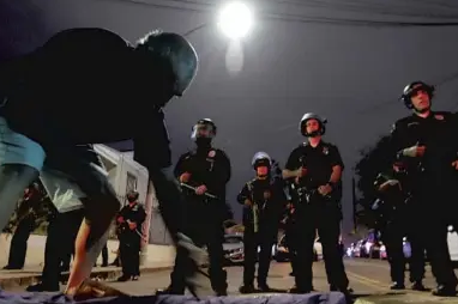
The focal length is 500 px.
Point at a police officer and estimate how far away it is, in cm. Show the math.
Location: (433, 177)
Endpoints: (419, 81), (447, 295)
Apparent span = √((447 - 419)² + (295 - 81)²) = 216 px
True span ≈ 183.0 cm
Depth = focal length × true span / apparent span = 500 × 183.0 / 216 = 423.6 cm
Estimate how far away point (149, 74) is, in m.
3.547
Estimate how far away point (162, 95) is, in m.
3.607
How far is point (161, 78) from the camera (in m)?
3.569
